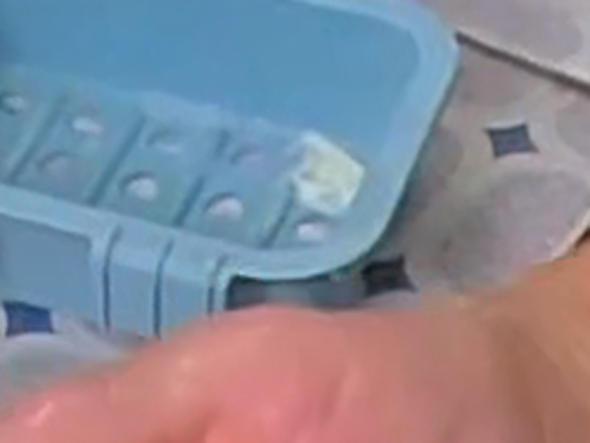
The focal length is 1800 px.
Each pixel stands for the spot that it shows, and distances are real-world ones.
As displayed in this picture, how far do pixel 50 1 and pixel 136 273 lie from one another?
0.14m

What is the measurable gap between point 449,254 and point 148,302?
114mm

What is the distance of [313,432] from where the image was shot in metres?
0.27

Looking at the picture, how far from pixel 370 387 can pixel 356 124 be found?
0.29 m

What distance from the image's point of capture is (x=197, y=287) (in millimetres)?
460

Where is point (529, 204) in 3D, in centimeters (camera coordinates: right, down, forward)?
(7.1, -0.5, 56.0)

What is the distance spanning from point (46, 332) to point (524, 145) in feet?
0.55

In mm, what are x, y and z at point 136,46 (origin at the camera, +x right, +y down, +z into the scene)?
(-51, -56, 577)

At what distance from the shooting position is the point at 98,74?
23.08 inches

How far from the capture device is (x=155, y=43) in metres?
0.57

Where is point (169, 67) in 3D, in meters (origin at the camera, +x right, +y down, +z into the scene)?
(-0.040, -0.049, 0.578)

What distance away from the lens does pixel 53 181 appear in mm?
568

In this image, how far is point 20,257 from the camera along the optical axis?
0.51 meters

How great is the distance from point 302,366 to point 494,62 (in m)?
0.35

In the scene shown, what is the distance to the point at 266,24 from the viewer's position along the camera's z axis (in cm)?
55.8

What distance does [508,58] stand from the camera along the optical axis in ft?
2.02

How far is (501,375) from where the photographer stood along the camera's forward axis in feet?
0.94
